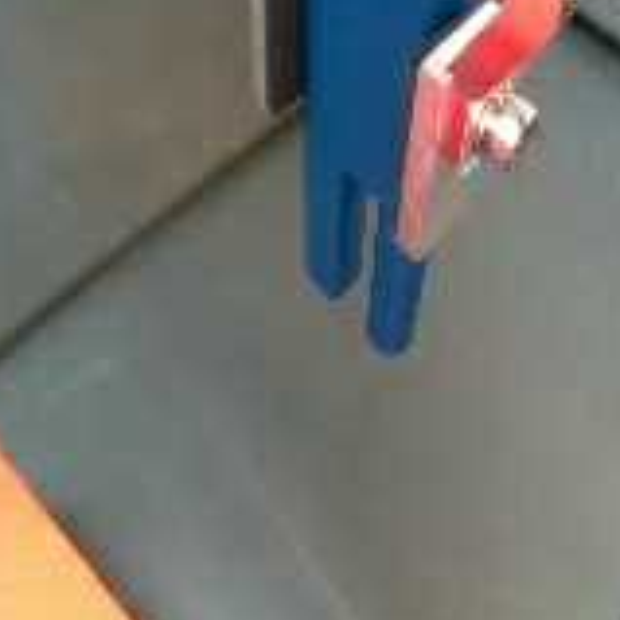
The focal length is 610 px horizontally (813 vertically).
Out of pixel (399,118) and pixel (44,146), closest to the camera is pixel (399,118).
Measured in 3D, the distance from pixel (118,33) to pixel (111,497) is 13.9 cm.
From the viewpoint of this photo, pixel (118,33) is 24.8 cm away.
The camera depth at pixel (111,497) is 21.9 cm.
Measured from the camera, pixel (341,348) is 24.3 cm away.
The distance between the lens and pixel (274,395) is 23.5 cm.
